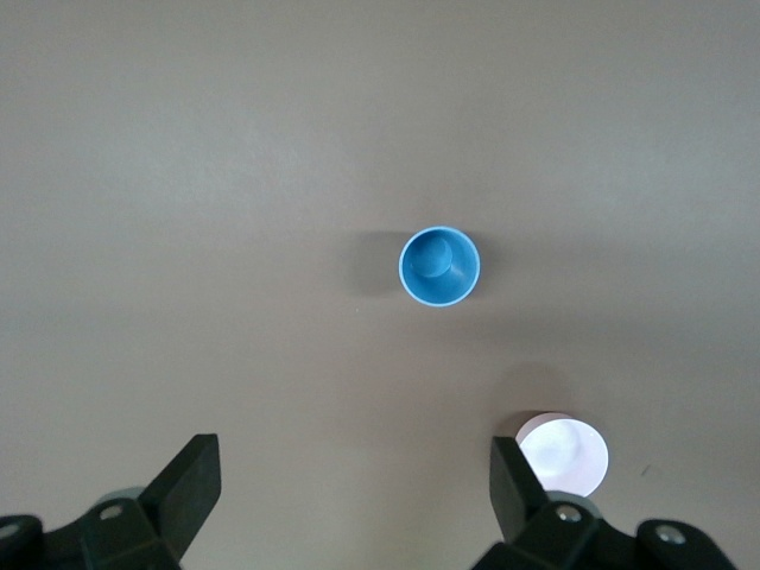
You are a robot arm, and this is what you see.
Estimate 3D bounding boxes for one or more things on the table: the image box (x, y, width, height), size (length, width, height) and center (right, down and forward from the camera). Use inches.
- blue cup: [399, 227, 81, 81]; [3.5, 3.1, 3.0]; [2.7, -0.9, 21.2] in

